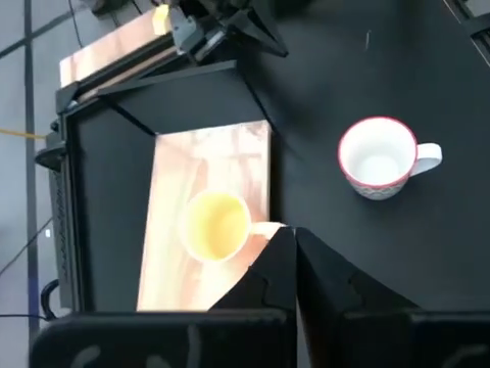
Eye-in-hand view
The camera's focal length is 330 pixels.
width of the white mug at (x=382, y=156) in scene:
8.6 centimeters
the white mug at (x=382, y=156) to the yellow mug at (x=216, y=229) straight line:
21.0 centimeters
measured depth of the white mug at (x=382, y=156):
37.0 centimeters
